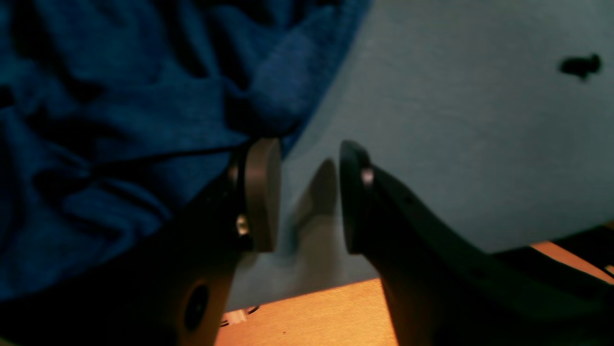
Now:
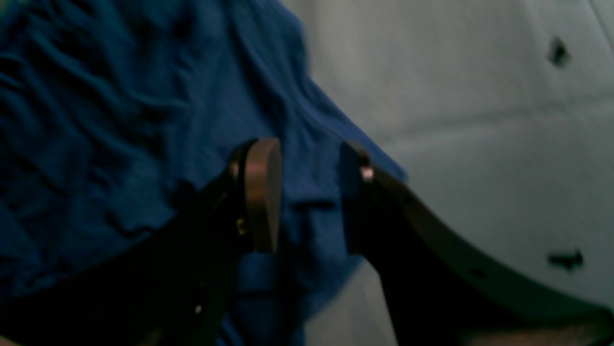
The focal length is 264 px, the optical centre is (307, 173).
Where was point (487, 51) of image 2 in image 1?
out of view
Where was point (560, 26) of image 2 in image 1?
out of view
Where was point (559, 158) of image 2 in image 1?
out of view
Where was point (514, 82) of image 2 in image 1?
out of view
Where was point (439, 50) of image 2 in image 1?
out of view
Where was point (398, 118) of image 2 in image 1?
out of view
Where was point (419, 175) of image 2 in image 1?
out of view
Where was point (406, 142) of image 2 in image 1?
out of view
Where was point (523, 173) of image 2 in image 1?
out of view
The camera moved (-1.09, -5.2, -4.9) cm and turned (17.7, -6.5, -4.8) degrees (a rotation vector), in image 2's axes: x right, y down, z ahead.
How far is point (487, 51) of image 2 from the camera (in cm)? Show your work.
In image 1: out of view, so can't triangulate
Estimated depth: about 19.3 cm
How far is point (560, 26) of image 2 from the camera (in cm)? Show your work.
In image 1: out of view, so can't triangulate
Estimated depth: about 19.0 cm
